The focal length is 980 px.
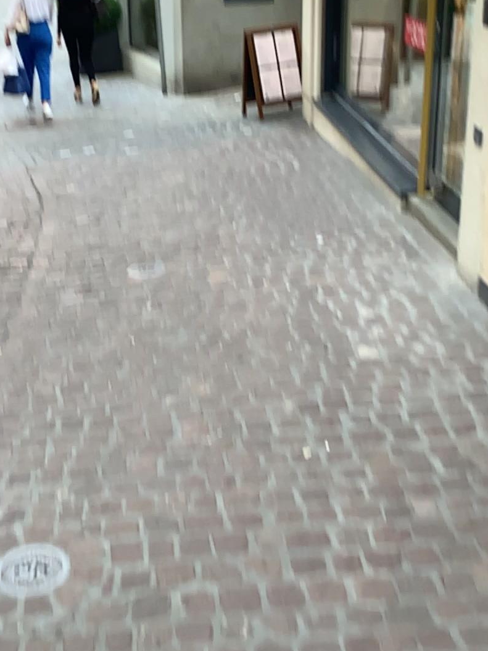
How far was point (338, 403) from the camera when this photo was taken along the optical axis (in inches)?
138

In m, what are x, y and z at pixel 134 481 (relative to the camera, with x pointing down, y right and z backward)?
(0.47, -0.33, -3.02)

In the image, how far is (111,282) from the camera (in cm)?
488

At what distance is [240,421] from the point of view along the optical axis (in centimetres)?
339

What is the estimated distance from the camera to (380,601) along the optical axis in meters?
2.47

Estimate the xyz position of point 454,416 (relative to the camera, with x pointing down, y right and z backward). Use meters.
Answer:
(0.30, 0.70, -3.39)

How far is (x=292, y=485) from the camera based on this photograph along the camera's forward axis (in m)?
2.98

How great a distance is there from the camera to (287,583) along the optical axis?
2.54 m

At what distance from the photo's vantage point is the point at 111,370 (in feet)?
12.6

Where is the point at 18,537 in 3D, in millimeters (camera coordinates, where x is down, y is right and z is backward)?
(587, -627, -2751)

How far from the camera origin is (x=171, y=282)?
485cm

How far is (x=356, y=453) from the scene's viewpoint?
10.4 feet
